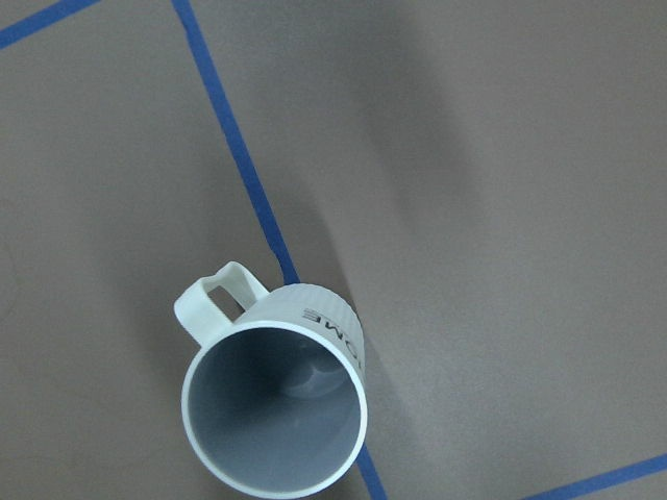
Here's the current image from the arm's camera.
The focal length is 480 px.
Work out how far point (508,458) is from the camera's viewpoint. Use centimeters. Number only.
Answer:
30.8
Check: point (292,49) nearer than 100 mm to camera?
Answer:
no
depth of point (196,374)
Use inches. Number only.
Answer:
8.3
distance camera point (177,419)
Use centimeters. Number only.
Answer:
32.3
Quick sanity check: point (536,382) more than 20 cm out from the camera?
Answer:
yes
